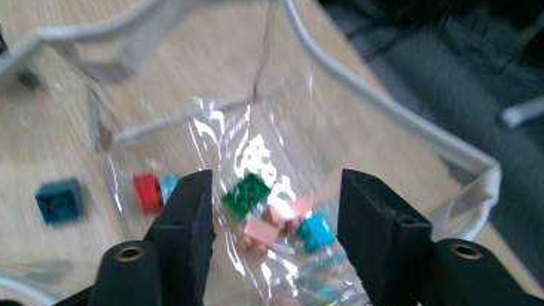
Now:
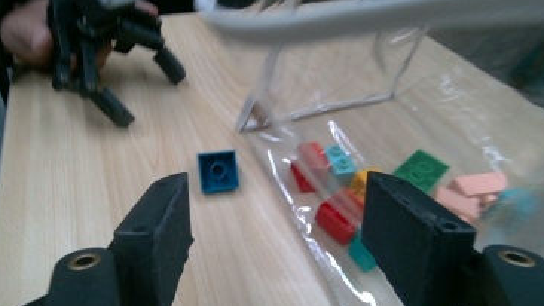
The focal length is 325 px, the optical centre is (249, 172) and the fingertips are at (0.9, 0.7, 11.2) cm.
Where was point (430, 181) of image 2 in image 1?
[249, 207]
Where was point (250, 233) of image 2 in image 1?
[91, 259]
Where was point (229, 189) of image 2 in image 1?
[73, 218]
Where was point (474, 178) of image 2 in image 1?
[286, 204]
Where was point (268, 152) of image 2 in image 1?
[114, 176]
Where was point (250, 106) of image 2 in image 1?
[95, 126]
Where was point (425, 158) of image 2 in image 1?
[254, 179]
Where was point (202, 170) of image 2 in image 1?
[43, 207]
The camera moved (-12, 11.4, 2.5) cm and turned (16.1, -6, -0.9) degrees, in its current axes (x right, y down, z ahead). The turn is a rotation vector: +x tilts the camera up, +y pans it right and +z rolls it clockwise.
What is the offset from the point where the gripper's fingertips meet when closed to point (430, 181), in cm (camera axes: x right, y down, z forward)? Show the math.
In image 1: (249, 207)
Lens distortion: small
With the camera's turn undone = (249, 207) rotated by (-16.1, 6, 0.9) degrees = (283, 306)
Shift in x = 283 − 430 = -147 px
Pixels from centre = 283 − 249 = 34 px
Depth = (focal length × move right − pixels from centre × move ahead) / shift = (325 × (-12) − 34 × 2.5) / (-147) = (-3900 − 85) / (-147) = -3985 / (-147) = 27.1 cm
Right of the camera = (x − centre x) × depth / focal length = (430 − 249) × 27.1 / 325 = 15.1 cm
Down from the camera = (y − centre y) × depth / focal length = (181 − 172) × 27.1 / 325 = 0.8 cm
From the fingertips = (right, down, depth) − fingertips = (15.1, 0.8, 27.1) − (0.9, 0.7, 11.2) = (14.2, 0.1, 15.9) cm
Is that point where the fingertips would close? no
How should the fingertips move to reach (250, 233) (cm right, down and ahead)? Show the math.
In image 1: (91, 259)
Lens distortion: small
With the camera's turn undone = (91, 259) rotated by (-16.1, 6, 0.9) degrees = (113, 358)
Shift in x = 113 − 250 = -137 px
Pixels from centre = 113 − 249 = -136 px
Depth = (focal length × move right − pixels from centre × move ahead) / shift = (325 × (-12) − (-136) × 2.5) / (-137) = (-3900 − (-340)) / (-137) = -3560 / (-137) = 26.0 cm
Right of the camera = (x − centre x) × depth / focal length = (250 − 249) × 26.0 / 325 = 0.1 cm
Down from the camera = (y − centre y) × depth / focal length = (233 − 172) × 26.0 / 325 = 4.9 cm
From the fingertips = (right, down, depth) − fingertips = (0.1, 4.9, 26.0) − (0.9, 0.7, 11.2) = (-0.8, 4.2, 14.8) cm
Is that point where the fingertips would close? no
